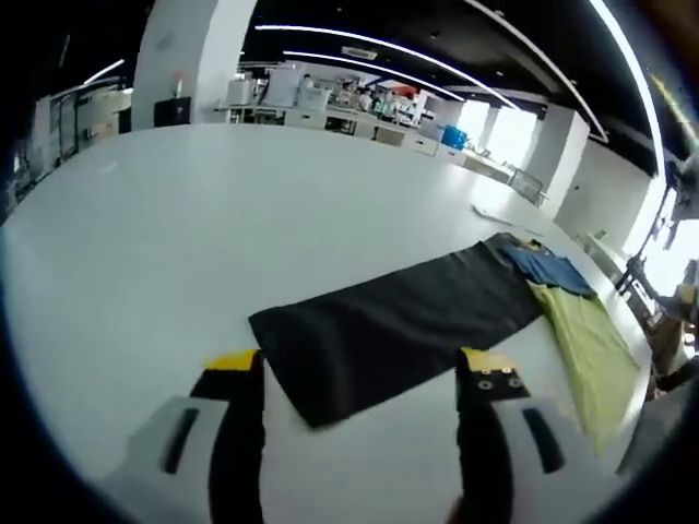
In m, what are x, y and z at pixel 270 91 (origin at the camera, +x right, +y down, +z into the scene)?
(-0.839, -1.566, 1.661)

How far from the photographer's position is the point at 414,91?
549.4 centimetres

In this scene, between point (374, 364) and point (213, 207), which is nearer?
point (374, 364)

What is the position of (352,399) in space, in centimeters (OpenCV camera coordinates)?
(-0.4, 8.7, 12.1)

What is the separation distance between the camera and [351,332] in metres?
0.161

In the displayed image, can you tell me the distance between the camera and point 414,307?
0.196 meters

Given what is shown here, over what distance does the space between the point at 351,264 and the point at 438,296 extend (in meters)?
0.092

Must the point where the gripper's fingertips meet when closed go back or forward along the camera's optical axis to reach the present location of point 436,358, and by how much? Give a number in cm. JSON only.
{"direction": "forward", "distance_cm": 3.2}

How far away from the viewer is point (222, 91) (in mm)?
1764

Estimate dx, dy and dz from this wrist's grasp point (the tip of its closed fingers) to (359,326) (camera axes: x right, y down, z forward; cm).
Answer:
(0.4, 0.3, 4.3)

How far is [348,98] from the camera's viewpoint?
486.0cm

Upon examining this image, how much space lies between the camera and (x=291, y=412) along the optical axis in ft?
0.348

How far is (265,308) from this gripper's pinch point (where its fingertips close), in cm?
7.7

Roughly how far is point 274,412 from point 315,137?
796 millimetres

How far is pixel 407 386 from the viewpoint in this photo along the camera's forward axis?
134mm

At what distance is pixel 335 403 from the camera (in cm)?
11.7

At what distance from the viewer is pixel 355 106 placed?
500.4 centimetres

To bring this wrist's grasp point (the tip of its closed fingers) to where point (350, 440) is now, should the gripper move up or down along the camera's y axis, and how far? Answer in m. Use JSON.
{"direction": "down", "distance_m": 0.055}

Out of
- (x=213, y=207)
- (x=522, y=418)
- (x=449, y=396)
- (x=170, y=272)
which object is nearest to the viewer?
(x=522, y=418)

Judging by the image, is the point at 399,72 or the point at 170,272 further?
the point at 399,72

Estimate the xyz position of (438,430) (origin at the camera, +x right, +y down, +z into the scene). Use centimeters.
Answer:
(5.2, 11.3, 11.0)

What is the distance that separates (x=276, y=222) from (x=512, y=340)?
0.950 ft

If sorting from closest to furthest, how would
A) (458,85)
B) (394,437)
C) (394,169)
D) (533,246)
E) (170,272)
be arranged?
(394,437) < (170,272) < (533,246) < (394,169) < (458,85)

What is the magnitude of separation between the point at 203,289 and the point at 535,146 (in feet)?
17.574

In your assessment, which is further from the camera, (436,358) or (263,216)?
(263,216)

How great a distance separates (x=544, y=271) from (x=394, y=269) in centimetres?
31.6

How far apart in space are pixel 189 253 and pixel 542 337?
1.287 ft
